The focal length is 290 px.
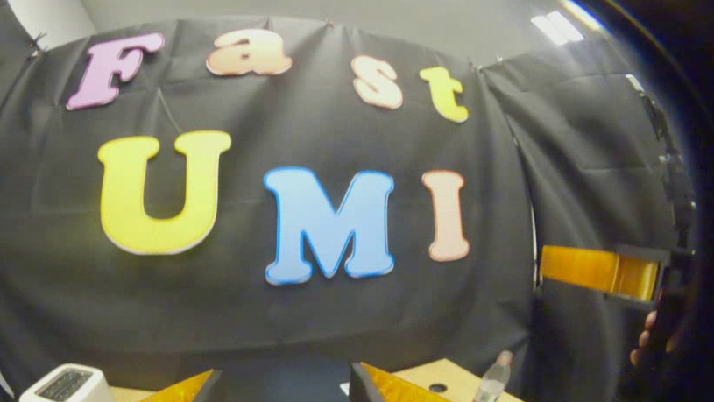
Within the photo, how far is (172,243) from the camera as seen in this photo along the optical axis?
0.53 meters

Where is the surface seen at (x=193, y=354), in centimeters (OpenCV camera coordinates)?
(-38.2, 42.4, 49.8)

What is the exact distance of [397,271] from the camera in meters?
0.76

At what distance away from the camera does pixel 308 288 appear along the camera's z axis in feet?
2.14

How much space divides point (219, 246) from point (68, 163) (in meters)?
0.52

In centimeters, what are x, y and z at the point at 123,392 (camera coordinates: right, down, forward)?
(-58.0, 57.0, 36.9)

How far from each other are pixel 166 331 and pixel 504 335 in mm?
1032

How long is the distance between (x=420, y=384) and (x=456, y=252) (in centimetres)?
47.5

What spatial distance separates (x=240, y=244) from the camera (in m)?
0.60

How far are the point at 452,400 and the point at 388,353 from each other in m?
0.27

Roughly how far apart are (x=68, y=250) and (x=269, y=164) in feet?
1.93

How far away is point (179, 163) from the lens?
0.59 metres

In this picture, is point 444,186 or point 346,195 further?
point 444,186

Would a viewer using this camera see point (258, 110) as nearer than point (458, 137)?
Yes

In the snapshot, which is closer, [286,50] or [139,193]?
[139,193]

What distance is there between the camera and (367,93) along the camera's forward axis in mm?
837

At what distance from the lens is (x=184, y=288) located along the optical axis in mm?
525

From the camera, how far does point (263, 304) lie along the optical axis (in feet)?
1.97

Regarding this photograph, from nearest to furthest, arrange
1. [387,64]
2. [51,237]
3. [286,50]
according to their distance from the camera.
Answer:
[51,237], [286,50], [387,64]

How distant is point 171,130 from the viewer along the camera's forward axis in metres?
0.59

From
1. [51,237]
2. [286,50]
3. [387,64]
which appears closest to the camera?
[51,237]

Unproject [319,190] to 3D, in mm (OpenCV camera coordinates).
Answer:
(-94, -31, 707)

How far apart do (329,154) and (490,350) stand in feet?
2.99
